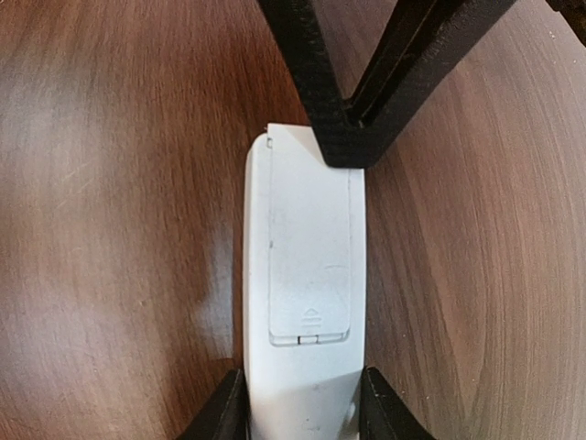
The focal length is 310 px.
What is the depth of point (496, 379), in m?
0.129
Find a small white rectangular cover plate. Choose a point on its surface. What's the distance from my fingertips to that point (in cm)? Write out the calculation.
Where the fingertips would meet: pixel (302, 384), depth ≈ 9.2 cm
Small white rectangular cover plate: pixel (304, 205), depth ≈ 8.7 cm
Forward = object depth - fingertip depth = 8.7 - 9.2 = -0.5 cm
Right of the fingertips ≈ 0.0 cm
Down from the fingertips ≈ -5.8 cm
Distance = sqrt(forward^2 + right^2 + down^2) = sqrt((-0.5)^2 + 0.0^2 + (-5.8)^2) = 5.8 cm
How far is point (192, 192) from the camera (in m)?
0.099
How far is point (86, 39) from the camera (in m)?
0.092
